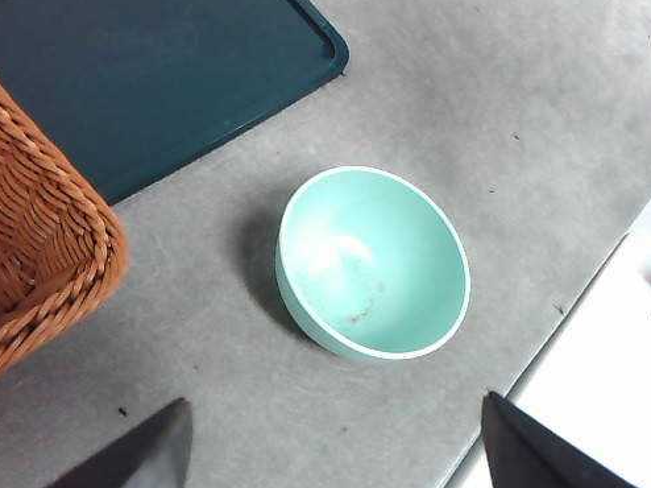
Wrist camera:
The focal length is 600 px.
- How far must I push the gripper forward so the fingertips line up with the wicker basket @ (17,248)? Measure in cm.
- The along-axis distance from the fingertips to the wicker basket works out to 18.0 cm.
- so is the wicker basket left of the tool tip or what
Reply YES or NO.
- YES.
